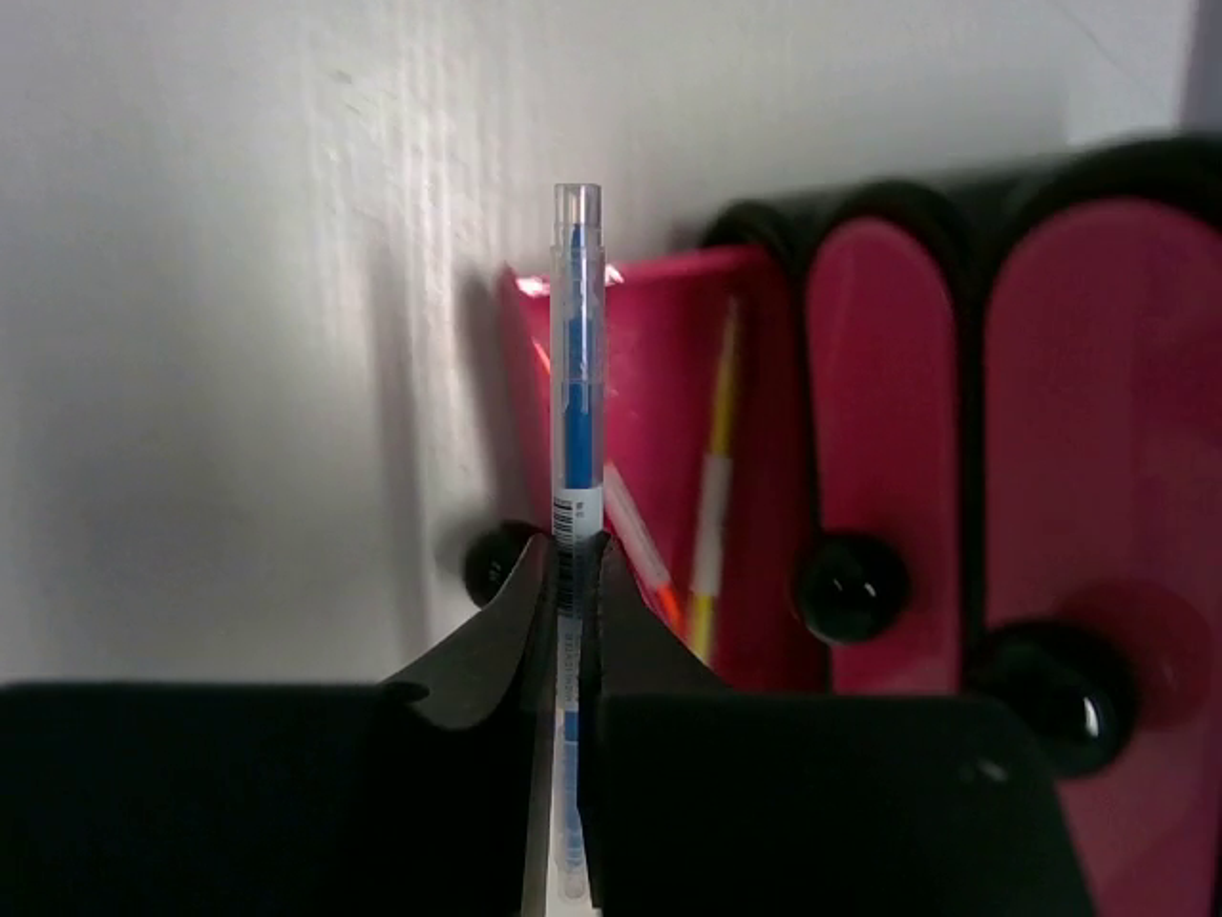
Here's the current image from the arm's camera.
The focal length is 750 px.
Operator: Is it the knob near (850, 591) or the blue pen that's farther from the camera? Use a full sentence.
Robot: Of the knob near (850, 591) and the blue pen, the one farther from the camera is the knob.
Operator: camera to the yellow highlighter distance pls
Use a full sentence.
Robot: The range from the camera to the yellow highlighter is 9.9 inches.
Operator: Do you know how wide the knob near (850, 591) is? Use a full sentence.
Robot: The width of the knob near (850, 591) is 1.0 inches.
